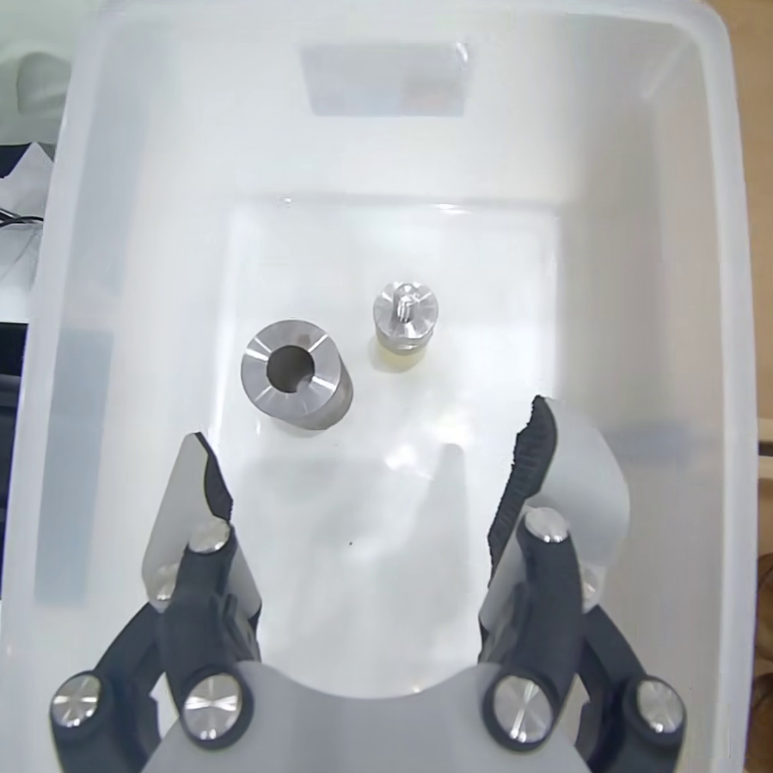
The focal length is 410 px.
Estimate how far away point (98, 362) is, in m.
0.145
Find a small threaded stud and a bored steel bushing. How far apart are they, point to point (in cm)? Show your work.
Small threaded stud: at (406, 319), depth ≈ 15.5 cm
Bored steel bushing: at (296, 375), depth ≈ 16.2 cm
Offset in the image plane ≈ 4.8 cm
Depth offset = 16.2 - 15.5 = 0.7 cm
Total distance = sqrt(offset in the image plane^2 + depth offset^2) = sqrt(4.8^2 + 0.7^2) = 4.9 cm
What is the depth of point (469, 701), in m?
0.058
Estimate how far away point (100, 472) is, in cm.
15.4
